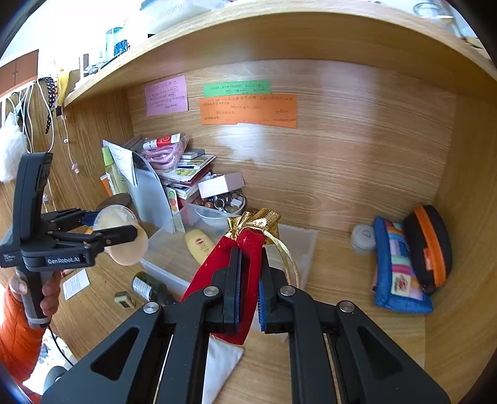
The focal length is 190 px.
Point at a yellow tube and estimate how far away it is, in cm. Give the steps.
Position in the image: (198, 245)
Edge pixels: (189, 252), (207, 236)
Size in pixels = √((207 − 189)² + (252 − 236)²) = 24 px
Physical size ≈ 4.7 cm
Distance from the camera = focal length × physical size ÷ size in pixels = 190 × 4.7 ÷ 24 = 37.2 cm
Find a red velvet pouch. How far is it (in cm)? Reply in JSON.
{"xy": [245, 248], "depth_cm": 10.9}
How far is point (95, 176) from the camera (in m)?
0.40
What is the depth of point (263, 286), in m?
0.08
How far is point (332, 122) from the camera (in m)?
0.29
